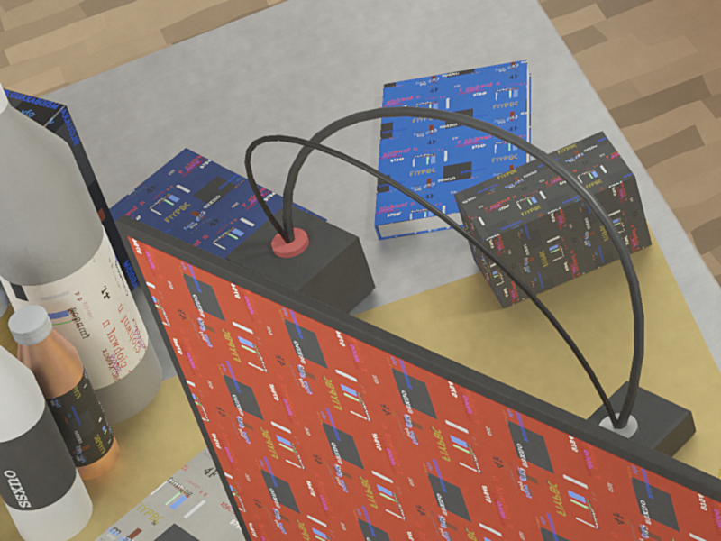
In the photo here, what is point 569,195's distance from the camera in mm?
2179

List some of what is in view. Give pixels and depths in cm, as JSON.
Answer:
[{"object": "bottle", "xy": [66, 391], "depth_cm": 213.0}, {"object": "box", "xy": [552, 218], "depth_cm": 217.5}]

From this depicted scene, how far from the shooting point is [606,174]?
2.186 m

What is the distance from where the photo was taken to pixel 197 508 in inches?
83.36

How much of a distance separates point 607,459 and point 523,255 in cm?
70.3

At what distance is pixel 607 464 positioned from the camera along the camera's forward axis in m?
1.497

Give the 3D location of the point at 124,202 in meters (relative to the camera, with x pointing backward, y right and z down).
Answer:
(-2.413, -0.202, -0.058)

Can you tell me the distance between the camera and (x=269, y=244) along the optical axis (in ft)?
7.378

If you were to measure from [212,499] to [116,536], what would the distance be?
0.252ft

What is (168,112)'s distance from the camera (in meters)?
2.518

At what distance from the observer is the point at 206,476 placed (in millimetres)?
2141

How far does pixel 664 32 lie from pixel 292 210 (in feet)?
4.900

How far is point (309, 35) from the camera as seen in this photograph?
2.550 m

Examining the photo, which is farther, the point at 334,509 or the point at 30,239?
the point at 30,239

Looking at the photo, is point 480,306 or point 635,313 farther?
point 480,306

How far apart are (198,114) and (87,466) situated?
44.0 cm

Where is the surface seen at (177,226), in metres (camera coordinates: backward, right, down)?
(-2.370, -0.154, -0.037)

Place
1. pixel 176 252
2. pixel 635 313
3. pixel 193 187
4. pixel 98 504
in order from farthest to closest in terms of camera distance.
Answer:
pixel 193 187
pixel 98 504
pixel 635 313
pixel 176 252
